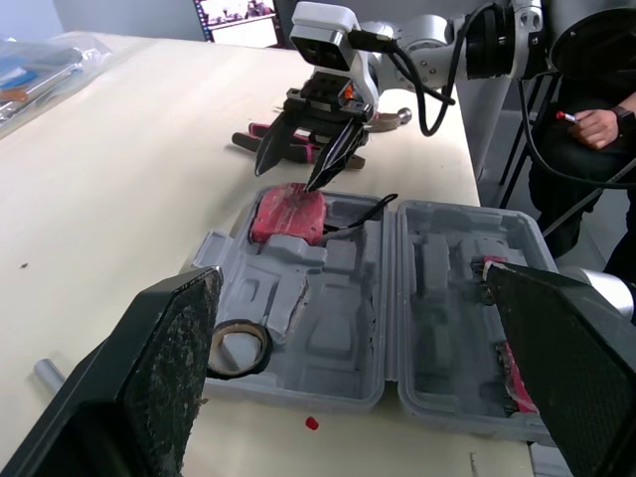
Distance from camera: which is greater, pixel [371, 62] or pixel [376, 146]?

pixel [376, 146]

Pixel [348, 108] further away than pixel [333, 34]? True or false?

true

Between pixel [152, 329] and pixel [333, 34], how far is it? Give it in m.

0.259

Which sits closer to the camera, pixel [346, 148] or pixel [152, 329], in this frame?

pixel [152, 329]

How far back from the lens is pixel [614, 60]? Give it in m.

0.287

